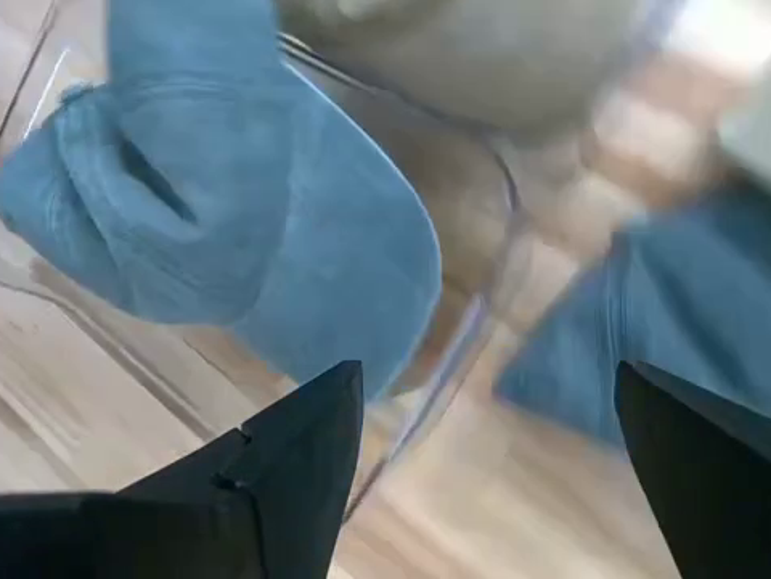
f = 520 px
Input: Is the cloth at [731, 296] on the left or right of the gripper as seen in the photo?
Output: From the hand's current position, the cloth at [731, 296] is to the right.
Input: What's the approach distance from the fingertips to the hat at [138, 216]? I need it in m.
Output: To be level with the hat at [138, 216], the gripper must still advance 0.124 meters.
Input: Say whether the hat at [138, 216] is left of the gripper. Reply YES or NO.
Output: YES
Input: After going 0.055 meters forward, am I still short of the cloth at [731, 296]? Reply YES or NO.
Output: YES
